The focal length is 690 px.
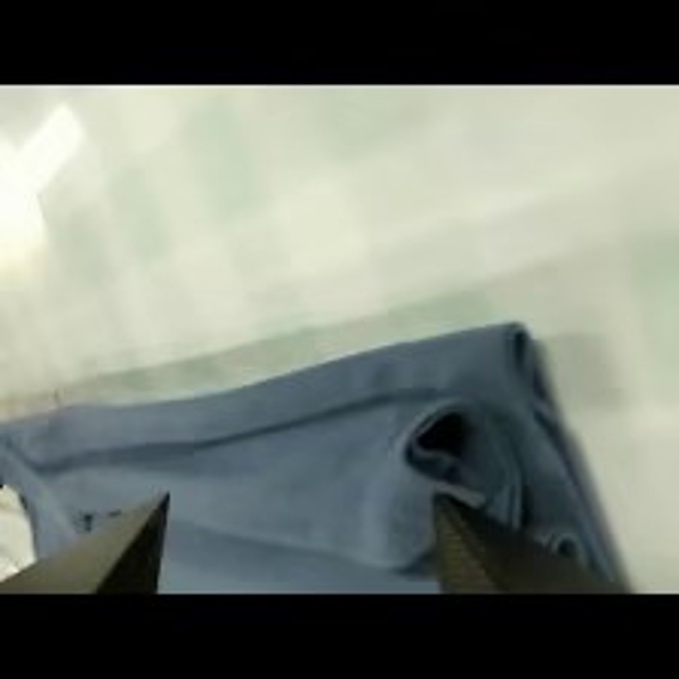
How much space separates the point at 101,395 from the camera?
43.5 cm

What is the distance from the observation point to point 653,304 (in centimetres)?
14.9

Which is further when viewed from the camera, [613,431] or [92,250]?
[92,250]

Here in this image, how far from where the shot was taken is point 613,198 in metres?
0.146

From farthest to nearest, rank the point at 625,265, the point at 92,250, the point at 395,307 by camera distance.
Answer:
the point at 92,250 > the point at 395,307 > the point at 625,265

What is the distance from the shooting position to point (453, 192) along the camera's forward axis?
0.177 metres

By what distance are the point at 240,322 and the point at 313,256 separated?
61 millimetres

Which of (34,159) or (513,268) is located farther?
(34,159)

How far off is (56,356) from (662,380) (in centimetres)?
40.6

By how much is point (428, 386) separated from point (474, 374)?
16mm

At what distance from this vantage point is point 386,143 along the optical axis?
18.6 centimetres

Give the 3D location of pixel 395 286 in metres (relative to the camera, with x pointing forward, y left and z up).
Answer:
(0.206, -0.030, 0.027)

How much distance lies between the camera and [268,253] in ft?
0.812

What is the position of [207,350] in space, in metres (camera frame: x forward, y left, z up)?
(0.311, 0.039, 0.012)

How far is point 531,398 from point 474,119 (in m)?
0.070

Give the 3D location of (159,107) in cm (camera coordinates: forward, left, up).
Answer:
(26.2, 5.1, 10.2)

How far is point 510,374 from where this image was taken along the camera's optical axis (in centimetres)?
18.1

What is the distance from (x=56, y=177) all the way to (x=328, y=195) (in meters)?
0.207

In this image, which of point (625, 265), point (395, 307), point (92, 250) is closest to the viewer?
point (625, 265)

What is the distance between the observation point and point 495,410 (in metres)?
0.188

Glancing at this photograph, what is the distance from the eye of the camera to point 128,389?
15.66 inches

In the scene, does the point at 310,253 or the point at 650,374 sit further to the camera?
the point at 310,253

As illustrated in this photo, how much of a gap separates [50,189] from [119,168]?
8.8 centimetres
